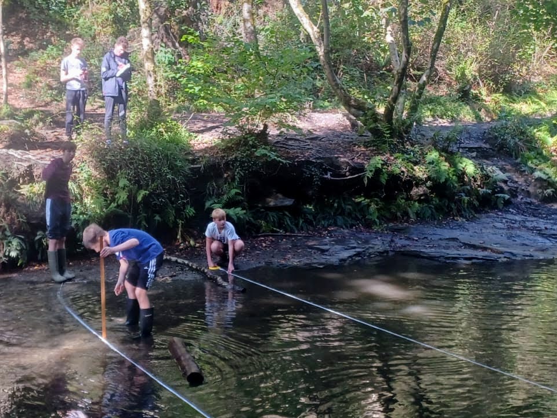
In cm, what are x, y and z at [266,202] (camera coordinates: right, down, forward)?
(-26, -12, 1261)

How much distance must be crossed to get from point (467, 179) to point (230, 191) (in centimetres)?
641

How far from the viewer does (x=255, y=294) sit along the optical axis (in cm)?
896

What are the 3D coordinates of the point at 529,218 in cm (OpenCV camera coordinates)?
(608, 23, 1508)

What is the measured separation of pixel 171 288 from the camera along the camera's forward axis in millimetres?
9194

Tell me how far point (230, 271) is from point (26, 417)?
4.94 meters

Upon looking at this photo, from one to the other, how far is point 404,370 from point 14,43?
17.3m

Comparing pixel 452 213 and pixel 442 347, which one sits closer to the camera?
pixel 442 347

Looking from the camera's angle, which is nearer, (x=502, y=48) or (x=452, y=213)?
(x=452, y=213)

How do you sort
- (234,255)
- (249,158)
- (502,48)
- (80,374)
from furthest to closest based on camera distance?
1. (502,48)
2. (249,158)
3. (234,255)
4. (80,374)

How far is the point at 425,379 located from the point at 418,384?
0.42 feet

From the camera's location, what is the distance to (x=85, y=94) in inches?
481

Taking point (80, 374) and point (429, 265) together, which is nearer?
point (80, 374)

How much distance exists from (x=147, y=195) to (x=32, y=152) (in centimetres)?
248

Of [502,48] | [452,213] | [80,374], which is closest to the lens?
[80,374]

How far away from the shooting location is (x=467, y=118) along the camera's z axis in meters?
20.3

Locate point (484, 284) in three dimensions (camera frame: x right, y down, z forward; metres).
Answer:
(3.25, 1.19, 9.79)

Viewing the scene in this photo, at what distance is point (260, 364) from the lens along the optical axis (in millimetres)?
6345

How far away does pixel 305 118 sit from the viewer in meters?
16.3

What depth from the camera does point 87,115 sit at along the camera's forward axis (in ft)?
48.4

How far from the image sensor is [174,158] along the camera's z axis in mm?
11338

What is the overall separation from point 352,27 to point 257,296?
502 inches

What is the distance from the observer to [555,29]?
1879cm
